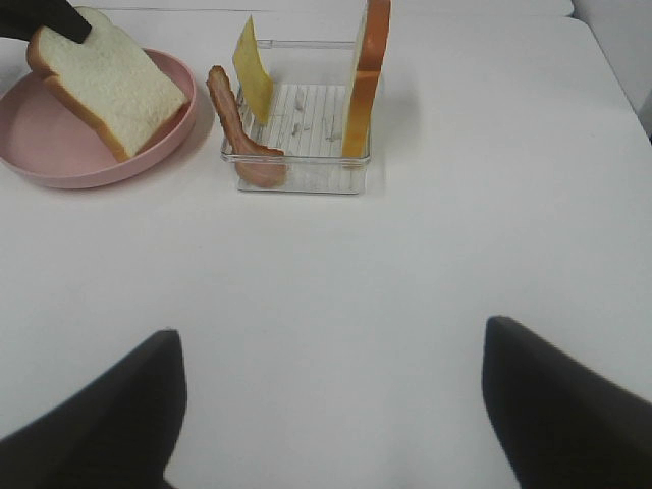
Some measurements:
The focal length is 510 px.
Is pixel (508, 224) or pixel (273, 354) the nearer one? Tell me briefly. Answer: Closer: pixel (273, 354)
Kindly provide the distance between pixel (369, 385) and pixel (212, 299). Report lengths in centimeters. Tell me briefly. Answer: About 14.1 centimetres, straight-line.
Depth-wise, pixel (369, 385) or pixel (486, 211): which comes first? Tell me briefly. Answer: Pixel (369, 385) is in front.
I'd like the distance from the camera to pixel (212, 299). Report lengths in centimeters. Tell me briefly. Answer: Maybe 40.7 centimetres.
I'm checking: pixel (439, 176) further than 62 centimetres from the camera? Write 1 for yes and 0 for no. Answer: 0
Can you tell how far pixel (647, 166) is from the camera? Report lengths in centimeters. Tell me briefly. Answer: Around 49.1 centimetres.
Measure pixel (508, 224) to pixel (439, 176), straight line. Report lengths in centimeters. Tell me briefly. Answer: Looks like 8.0 centimetres.
